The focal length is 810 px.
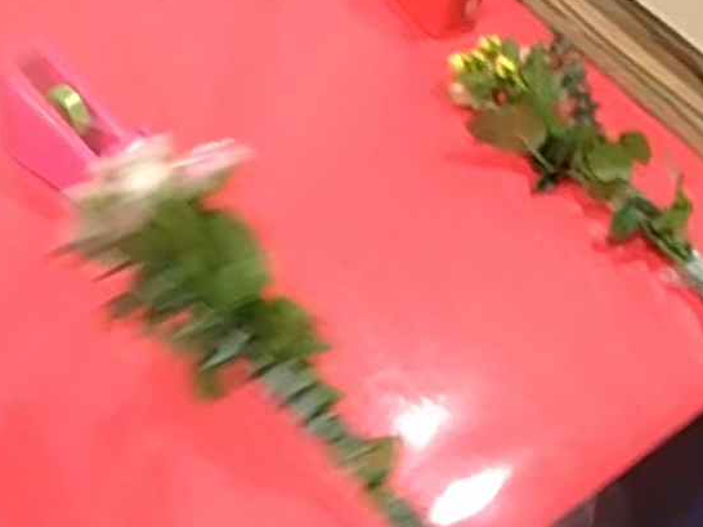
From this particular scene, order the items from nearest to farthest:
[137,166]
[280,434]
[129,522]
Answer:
[137,166]
[129,522]
[280,434]

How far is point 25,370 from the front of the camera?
0.68 meters

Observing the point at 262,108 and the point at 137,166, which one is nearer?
the point at 137,166

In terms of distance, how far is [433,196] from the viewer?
90.3 centimetres

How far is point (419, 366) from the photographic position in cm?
76.7

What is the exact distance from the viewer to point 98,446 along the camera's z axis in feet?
2.18

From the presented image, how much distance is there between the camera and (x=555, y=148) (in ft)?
3.00

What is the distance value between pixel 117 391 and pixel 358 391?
0.706 ft

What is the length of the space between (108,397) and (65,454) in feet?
0.21

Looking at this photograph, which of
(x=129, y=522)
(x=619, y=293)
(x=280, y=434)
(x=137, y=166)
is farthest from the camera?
(x=619, y=293)

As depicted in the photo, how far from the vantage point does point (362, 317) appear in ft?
2.56

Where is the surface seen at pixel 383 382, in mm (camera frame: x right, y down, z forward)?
(25, 108, 745)

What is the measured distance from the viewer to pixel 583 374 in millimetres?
815

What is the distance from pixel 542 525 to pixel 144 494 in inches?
13.48

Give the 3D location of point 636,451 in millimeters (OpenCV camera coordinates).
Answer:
(247, 171, 780)

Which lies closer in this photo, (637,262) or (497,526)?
(497,526)

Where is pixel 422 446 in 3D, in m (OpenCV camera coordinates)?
(0.060, 0.163, 0.734)

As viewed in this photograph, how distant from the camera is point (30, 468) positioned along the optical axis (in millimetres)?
635

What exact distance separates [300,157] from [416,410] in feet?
0.96

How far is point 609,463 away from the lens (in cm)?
76.6

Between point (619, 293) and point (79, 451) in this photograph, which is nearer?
point (79, 451)

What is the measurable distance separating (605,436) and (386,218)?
11.48 inches

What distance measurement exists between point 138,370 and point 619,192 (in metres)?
0.52
